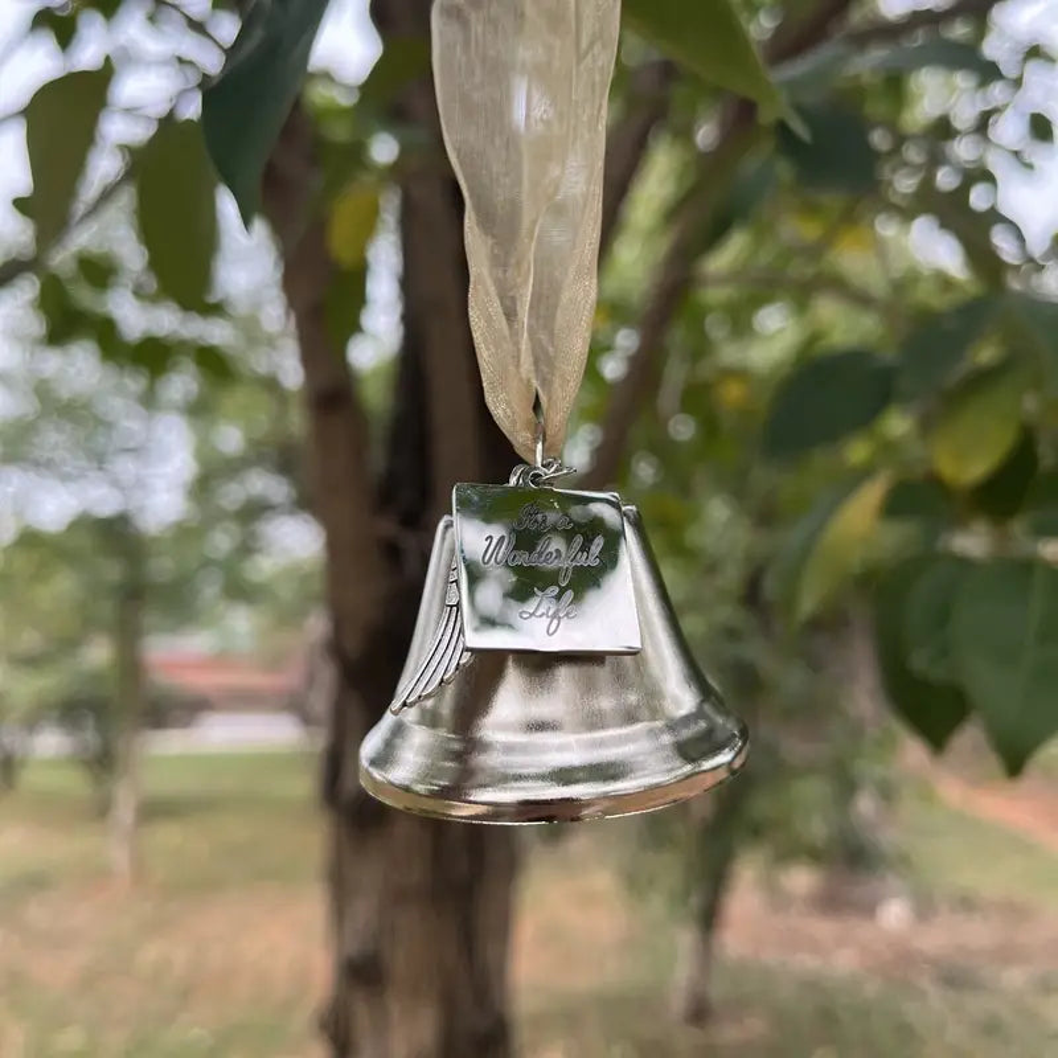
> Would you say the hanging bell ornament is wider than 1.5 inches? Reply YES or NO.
YES
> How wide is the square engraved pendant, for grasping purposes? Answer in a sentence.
To grasp the square engraved pendant, the gripper must open about 1.2 inches.
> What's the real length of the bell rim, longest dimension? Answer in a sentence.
The overall length of the bell rim works out to 2.4 inches.
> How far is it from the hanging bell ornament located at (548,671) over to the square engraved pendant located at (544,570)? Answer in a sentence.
The hanging bell ornament located at (548,671) and the square engraved pendant located at (544,570) sit about 0.9 inches from each other.
